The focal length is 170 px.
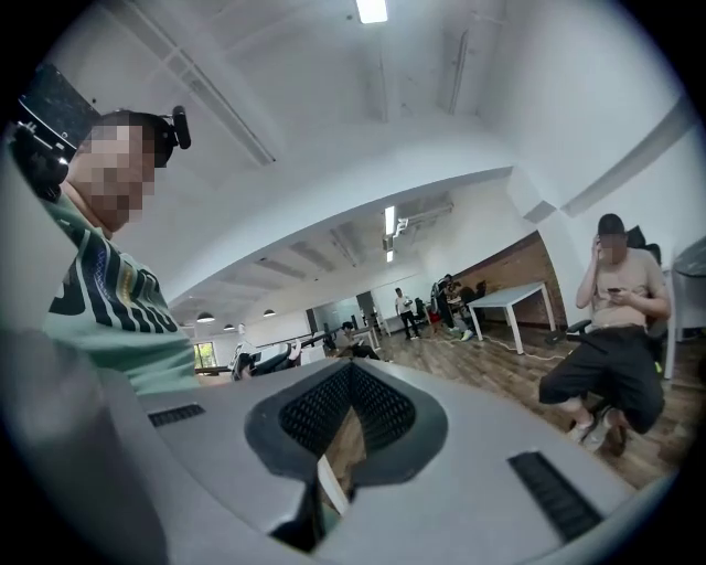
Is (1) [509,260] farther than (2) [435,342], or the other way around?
(2) [435,342]

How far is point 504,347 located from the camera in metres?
1.881

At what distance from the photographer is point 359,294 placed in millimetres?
6047

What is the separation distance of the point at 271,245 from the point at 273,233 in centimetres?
13.0

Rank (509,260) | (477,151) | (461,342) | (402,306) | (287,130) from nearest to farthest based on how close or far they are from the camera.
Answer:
(477,151)
(287,130)
(509,260)
(461,342)
(402,306)

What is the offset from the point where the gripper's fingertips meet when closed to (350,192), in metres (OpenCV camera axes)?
(-0.032, -0.897, 1.406)

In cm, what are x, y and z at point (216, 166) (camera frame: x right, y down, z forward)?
(-192.3, -158.6, 166.3)

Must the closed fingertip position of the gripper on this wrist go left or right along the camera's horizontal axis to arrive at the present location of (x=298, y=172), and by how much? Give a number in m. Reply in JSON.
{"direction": "left", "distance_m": 0.645}

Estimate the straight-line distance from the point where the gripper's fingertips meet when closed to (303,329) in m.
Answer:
6.565

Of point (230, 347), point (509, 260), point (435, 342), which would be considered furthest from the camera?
point (230, 347)

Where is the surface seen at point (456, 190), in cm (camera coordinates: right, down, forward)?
(207.8, -181.8, 285.8)

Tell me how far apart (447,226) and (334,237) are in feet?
9.750

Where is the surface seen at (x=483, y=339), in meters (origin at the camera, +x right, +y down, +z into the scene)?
(2.383, 1.105, 2.521)

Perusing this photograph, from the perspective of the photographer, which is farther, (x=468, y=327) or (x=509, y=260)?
(x=468, y=327)

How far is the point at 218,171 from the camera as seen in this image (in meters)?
1.759

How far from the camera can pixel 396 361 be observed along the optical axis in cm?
332.2

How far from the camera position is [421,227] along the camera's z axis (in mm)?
4701

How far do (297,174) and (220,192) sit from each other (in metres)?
1.454

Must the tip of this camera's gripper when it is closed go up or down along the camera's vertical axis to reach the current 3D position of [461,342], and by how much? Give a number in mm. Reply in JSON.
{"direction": "down", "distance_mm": 1222}

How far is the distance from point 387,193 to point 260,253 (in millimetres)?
1457

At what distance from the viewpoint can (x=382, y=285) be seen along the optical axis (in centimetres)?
598.7

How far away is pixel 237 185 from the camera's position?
191.8 cm

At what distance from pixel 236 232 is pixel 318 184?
115.9 cm

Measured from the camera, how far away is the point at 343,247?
516.7cm

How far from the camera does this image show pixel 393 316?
5742 millimetres

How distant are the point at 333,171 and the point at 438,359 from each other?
327.6 centimetres
